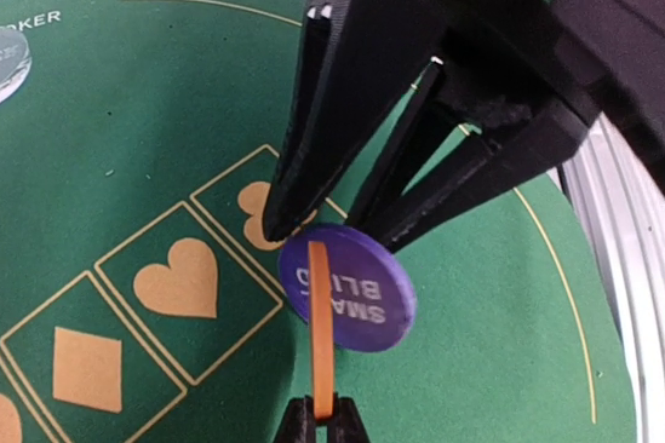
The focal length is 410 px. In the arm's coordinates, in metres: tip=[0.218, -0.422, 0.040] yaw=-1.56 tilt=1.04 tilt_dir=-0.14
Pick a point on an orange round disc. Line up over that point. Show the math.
Orange round disc: pixel (321, 316)
Spot straight below the gripper: (296, 420)
Error right in the image ≈ -0.003 m
Error up in the image ≈ 0.023 m
Image right, in the arm's axes = (cos(yaw), sin(yaw)) = (cos(-1.56), sin(-1.56)) = (0.011, -1.000)
Image up, in the arm's axes = (-sin(yaw), cos(yaw)) = (1.000, 0.011)
Move = error right × image right + error up × image up = -0.003 × (0.011, -1.000) + 0.023 × (1.000, 0.011) = (0.023, 0.003) m
Target = tip + move = (0.218, -0.422) + (0.023, 0.003) = (0.241, -0.419) m
Length of the move = √(0.023² + 0.003²) = 0.023 m
Already lined up (within 0.02 m)? 0.023 ≥ 0.02, so no
